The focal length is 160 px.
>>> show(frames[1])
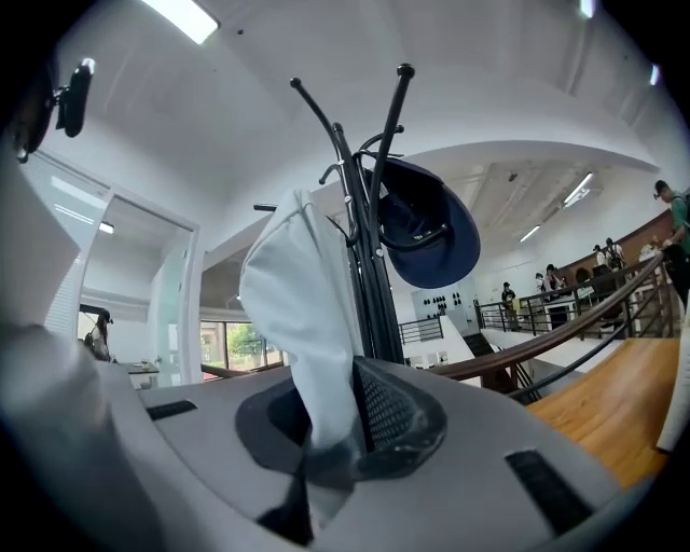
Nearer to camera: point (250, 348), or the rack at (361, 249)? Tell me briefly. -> The rack at (361, 249), by the look of it.
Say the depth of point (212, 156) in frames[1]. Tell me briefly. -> Depth: 5 ft.
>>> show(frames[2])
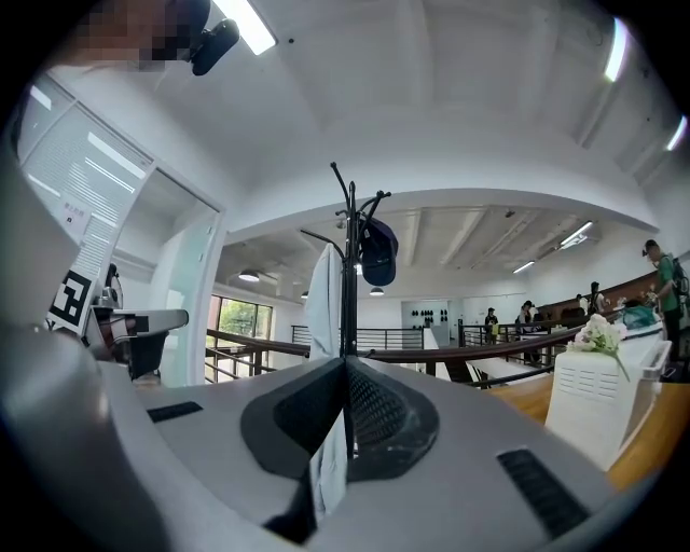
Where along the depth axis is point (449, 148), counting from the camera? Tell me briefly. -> 4 ft.
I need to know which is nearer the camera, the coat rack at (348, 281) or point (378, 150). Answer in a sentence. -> That's the coat rack at (348, 281).
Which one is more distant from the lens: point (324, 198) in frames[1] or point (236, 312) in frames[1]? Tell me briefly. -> Probably point (236, 312) in frames[1].
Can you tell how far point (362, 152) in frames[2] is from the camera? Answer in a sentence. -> I'd estimate 5 ft.
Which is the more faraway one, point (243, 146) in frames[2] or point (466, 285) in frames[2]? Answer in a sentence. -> Point (466, 285) in frames[2] lies farther out.
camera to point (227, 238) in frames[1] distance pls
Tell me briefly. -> Around 4 ft.
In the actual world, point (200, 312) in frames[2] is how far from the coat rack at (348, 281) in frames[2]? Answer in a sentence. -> They're about 6 ft apart.
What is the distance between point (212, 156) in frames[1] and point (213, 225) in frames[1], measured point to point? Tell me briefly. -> About 3 ft, straight-line.
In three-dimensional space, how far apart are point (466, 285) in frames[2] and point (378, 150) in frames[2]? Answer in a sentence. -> My estimate is 20 ft.
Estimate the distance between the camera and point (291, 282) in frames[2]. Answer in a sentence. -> That's 16 ft.
